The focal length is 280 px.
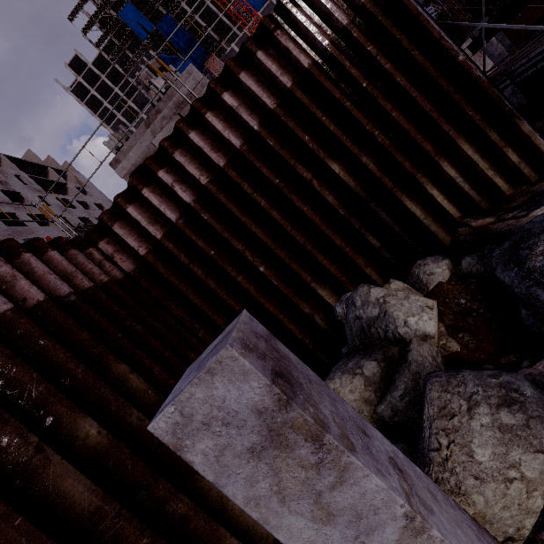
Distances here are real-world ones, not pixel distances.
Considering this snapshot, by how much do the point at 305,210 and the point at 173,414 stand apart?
4930 millimetres

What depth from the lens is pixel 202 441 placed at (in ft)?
4.66

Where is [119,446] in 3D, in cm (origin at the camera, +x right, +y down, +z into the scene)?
(-171, 196, 322)

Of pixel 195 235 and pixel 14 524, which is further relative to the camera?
pixel 195 235

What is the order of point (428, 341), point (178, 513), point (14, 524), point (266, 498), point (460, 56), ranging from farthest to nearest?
point (460, 56) > point (428, 341) > point (178, 513) > point (14, 524) > point (266, 498)

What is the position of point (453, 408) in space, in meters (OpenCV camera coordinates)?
(1.56, 1.17, 2.43)

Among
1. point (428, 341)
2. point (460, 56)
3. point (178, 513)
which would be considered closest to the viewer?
point (178, 513)

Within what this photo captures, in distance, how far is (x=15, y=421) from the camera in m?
2.69

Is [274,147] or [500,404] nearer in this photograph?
[500,404]

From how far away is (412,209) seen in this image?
569cm

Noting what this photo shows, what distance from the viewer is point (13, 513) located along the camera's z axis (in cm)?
224

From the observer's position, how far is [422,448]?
2.51 metres

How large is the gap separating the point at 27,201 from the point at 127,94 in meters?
49.1

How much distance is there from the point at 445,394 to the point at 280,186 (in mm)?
4483

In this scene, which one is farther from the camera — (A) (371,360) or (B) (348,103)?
(B) (348,103)

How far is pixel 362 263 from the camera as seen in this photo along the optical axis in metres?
5.89

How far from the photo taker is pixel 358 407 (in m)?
3.66

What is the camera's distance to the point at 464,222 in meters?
5.48

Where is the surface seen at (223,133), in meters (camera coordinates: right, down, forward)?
(-0.97, -2.77, 5.62)

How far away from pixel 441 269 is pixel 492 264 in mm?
674

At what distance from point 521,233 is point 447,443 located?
3353 millimetres

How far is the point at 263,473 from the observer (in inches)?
56.5

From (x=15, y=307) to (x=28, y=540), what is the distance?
2.53 m
